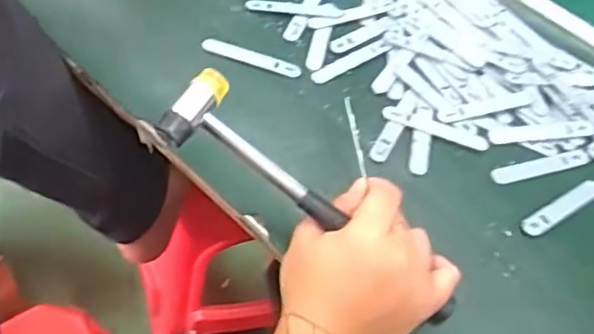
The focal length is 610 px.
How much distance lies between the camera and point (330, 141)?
0.540 metres

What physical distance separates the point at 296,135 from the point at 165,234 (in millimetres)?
288

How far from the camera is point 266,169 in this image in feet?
1.413

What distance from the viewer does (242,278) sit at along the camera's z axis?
1.214 metres

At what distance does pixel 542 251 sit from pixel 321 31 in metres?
0.286

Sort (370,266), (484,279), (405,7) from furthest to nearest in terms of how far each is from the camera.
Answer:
(405,7)
(484,279)
(370,266)

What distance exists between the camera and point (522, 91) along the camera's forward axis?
1.918ft

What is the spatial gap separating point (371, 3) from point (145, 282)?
2.390ft

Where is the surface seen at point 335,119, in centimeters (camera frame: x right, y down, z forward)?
(3.4, -4.3, 55.1)

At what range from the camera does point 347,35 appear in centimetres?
60.3

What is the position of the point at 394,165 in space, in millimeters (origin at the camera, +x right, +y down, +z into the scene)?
(84, -1, 527)

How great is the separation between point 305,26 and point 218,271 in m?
0.741

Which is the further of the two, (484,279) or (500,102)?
(500,102)

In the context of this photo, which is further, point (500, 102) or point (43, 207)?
point (43, 207)

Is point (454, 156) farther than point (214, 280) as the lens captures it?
No

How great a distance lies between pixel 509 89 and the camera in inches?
23.04

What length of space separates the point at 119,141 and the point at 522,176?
1.267 feet

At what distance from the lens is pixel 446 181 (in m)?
0.529

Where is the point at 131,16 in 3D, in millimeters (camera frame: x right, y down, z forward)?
(-165, -150, 590)

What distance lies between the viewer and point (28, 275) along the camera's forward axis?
3.769 feet

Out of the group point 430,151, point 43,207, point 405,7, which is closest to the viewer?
point 430,151

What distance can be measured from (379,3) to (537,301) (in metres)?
0.329

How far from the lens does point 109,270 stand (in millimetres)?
1169
